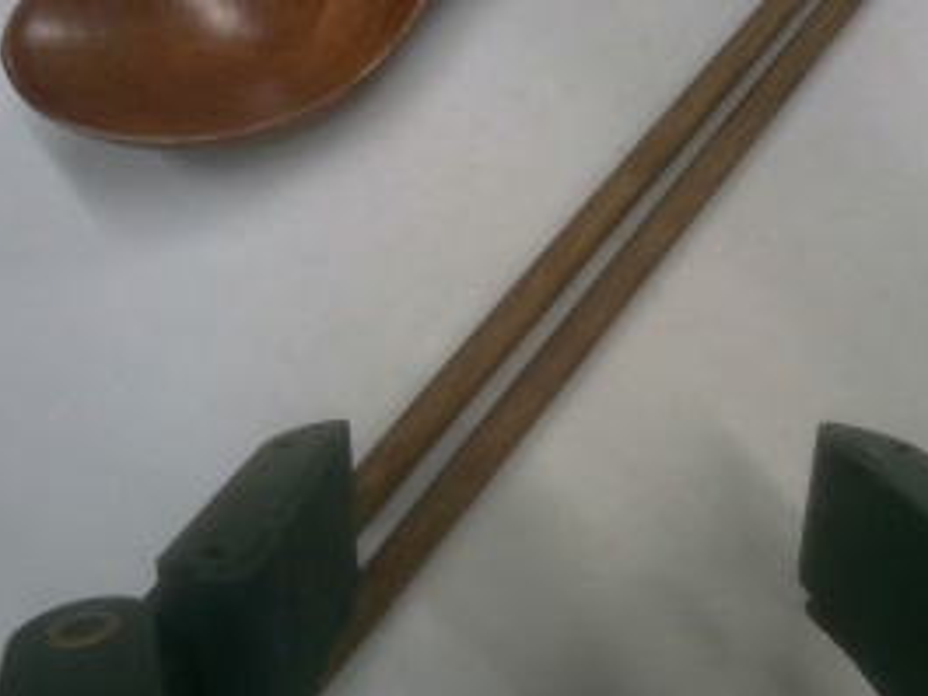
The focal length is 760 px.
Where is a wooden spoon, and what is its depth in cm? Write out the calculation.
Pixel: (204, 54)
Edge pixels: (8, 71), (372, 71)
Size in pixels = 372 - 8 = 364 px
True size ≈ 5.1 cm
Distance from the camera = focal length * true size / size in pixels = 760 * 5.1 / 364 = 10.6 cm
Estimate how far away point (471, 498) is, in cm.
11.6
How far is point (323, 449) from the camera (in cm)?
8.6
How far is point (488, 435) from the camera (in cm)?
11.7
